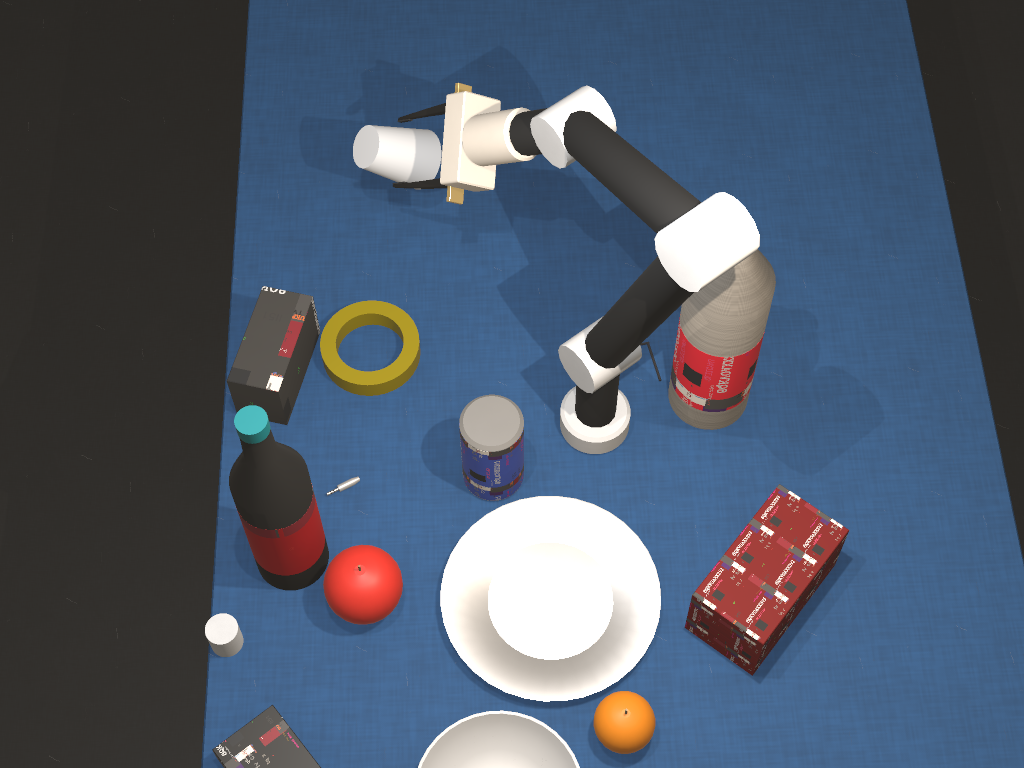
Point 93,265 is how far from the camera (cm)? 268 centimetres
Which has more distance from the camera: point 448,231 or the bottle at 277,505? point 448,231
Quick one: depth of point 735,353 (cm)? 163 centimetres
